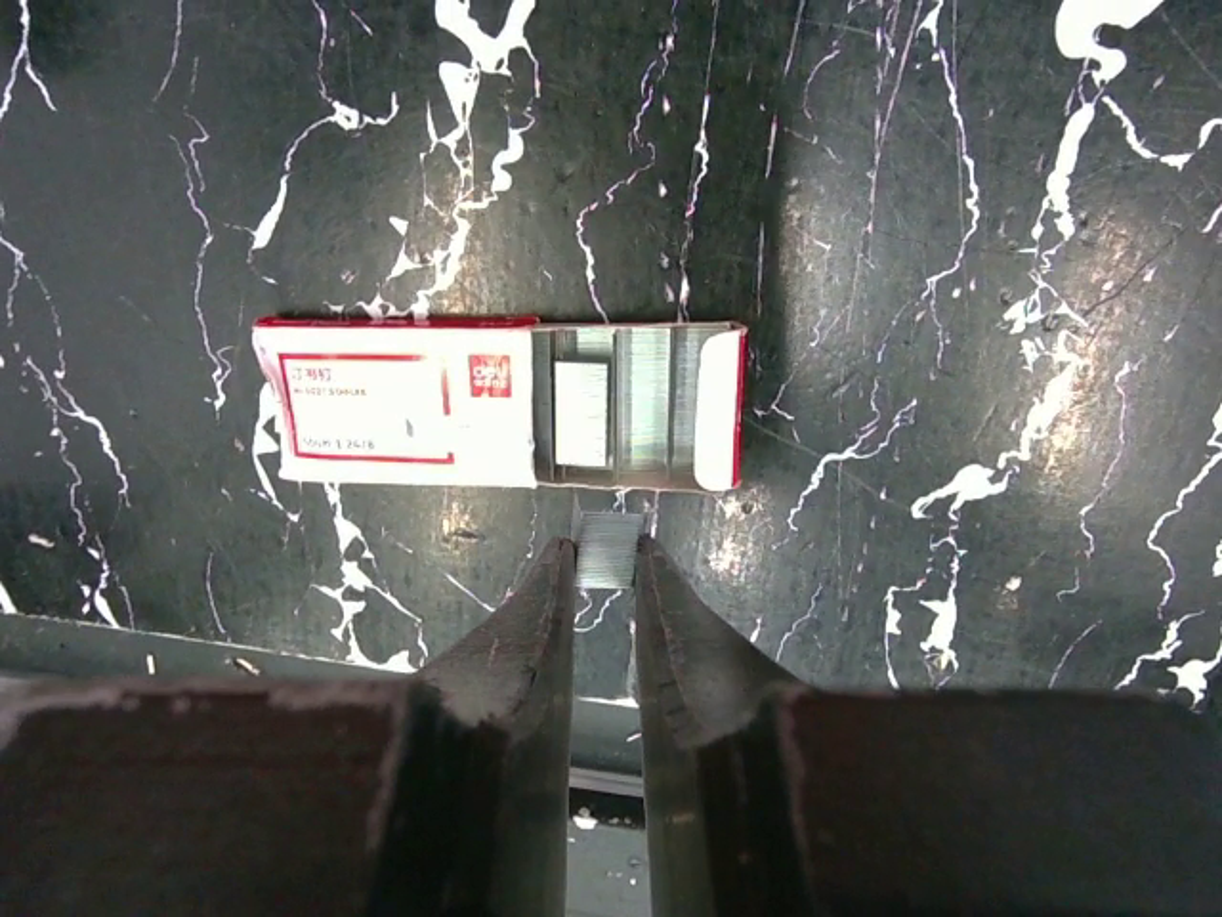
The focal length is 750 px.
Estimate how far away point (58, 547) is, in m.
0.218
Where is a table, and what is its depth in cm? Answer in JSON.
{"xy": [917, 230], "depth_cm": 16.2}
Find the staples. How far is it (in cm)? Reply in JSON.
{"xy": [650, 402], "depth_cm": 17.4}
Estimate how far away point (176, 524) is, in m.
0.210
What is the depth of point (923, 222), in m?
0.162
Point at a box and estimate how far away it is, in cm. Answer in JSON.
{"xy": [382, 402], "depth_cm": 17.8}
